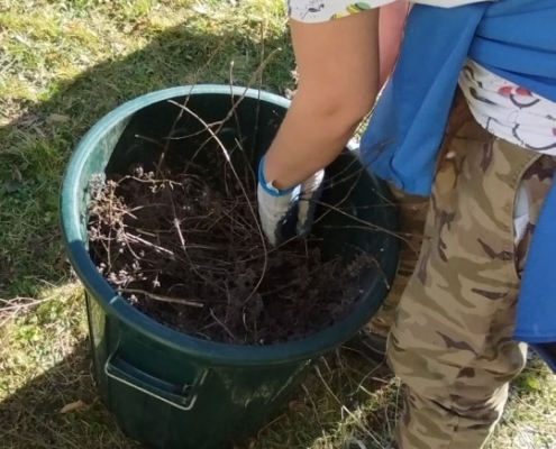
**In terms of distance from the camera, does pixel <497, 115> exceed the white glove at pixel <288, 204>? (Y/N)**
N.

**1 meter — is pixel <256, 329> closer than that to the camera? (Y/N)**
N.

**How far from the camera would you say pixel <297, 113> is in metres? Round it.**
1.6 meters.

